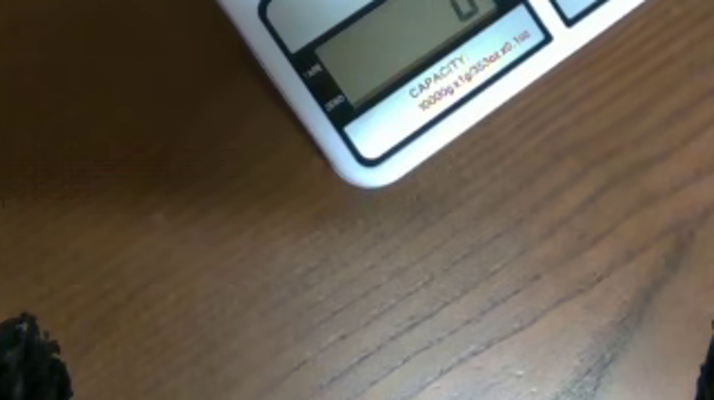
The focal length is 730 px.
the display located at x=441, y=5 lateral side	right
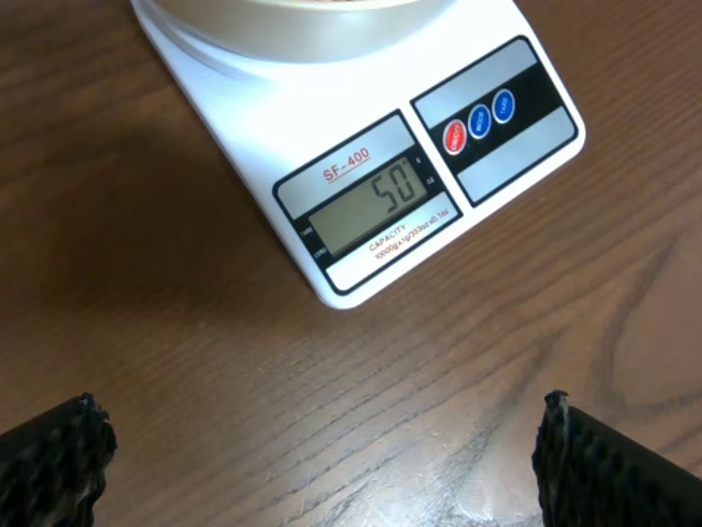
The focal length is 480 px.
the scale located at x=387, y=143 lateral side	right
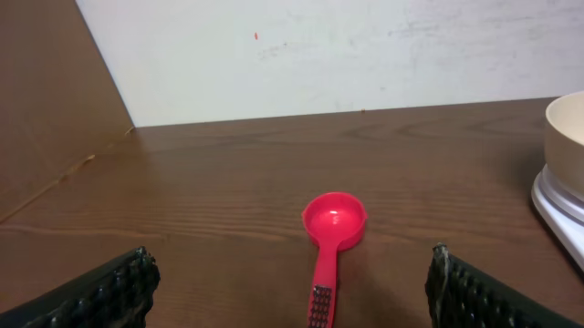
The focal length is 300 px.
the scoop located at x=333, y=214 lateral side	right
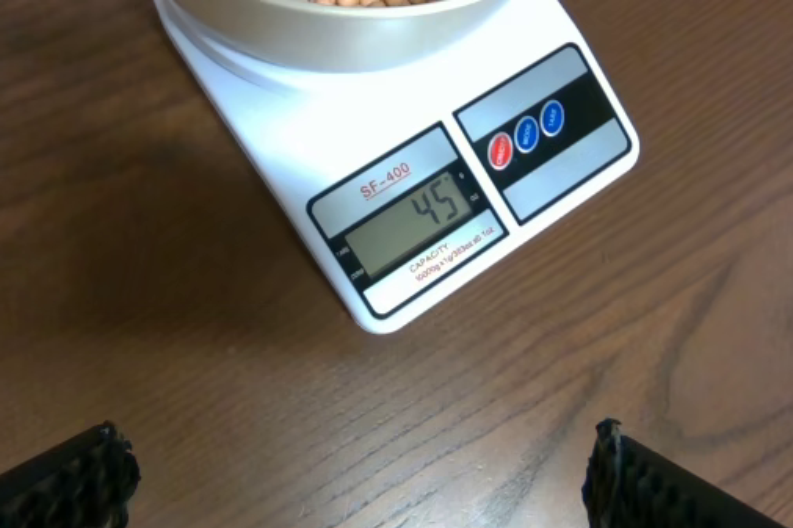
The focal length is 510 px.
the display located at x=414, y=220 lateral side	right
